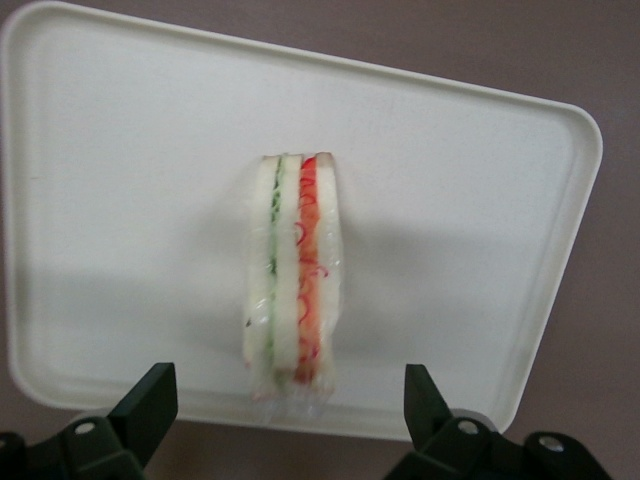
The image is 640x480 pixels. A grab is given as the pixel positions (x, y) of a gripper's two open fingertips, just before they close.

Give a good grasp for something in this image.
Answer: [[227, 266], [358, 272]]

